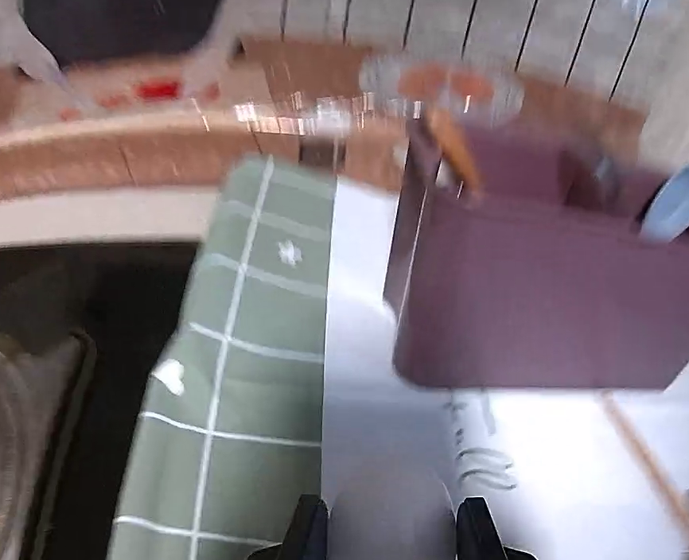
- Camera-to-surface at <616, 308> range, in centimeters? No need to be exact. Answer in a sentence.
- Measured from the camera, the surface at <616, 308> is 20 centimetres away.
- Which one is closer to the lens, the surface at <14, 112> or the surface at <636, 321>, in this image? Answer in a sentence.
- In this photo, of the surface at <14, 112> and the surface at <636, 321>, the one closer to the camera is the surface at <636, 321>.
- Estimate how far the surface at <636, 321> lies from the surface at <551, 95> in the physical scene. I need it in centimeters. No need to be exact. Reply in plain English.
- Straight-line distance, the surface at <551, 95> to the surface at <636, 321>: 20 centimetres.
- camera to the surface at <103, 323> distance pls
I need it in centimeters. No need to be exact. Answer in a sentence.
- The estimated depth of the surface at <103, 323> from the camera is 24 centimetres.
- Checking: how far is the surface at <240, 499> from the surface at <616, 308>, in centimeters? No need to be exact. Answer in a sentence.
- Going straight from the surface at <240, 499> to the surface at <616, 308> covers 18 centimetres.
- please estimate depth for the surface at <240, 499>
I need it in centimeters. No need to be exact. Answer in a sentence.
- The surface at <240, 499> appears at a camera distance of 18 centimetres.
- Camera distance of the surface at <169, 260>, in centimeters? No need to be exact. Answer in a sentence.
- The surface at <169, 260> is at a depth of 29 centimetres.
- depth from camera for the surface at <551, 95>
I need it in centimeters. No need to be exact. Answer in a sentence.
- Seen from the camera, the surface at <551, 95> lies at a depth of 33 centimetres.
